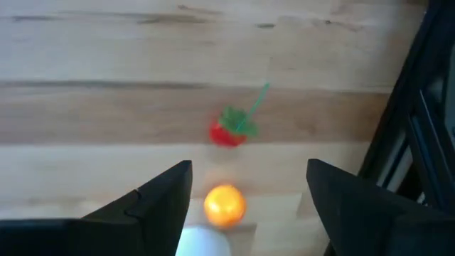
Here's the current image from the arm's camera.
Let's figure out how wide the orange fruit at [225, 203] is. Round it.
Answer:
0.03 m
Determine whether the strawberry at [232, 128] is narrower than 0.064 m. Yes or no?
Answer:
Yes
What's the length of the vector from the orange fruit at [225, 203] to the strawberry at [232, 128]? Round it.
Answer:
0.06 m
